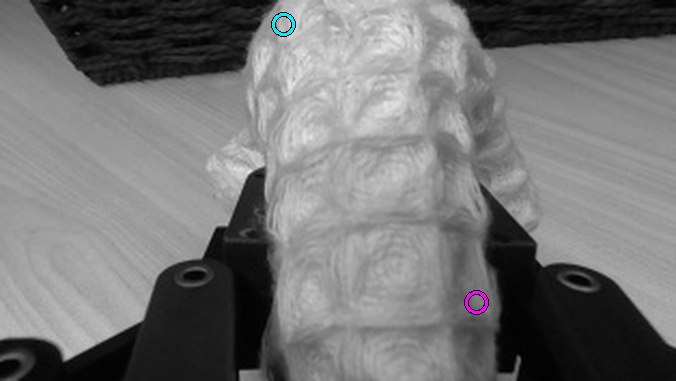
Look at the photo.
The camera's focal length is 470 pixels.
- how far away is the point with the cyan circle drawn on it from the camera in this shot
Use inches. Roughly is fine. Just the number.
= 3
